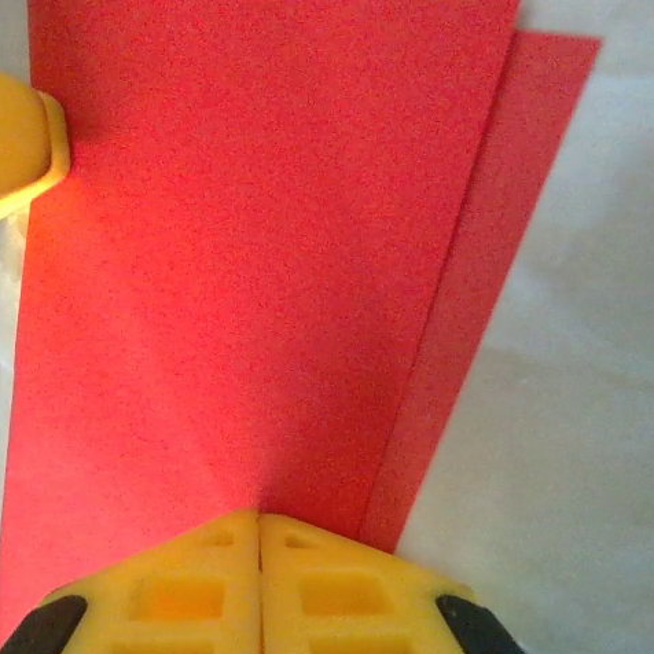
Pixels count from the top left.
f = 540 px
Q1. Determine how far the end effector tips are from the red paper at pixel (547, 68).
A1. roughly 79 millimeters

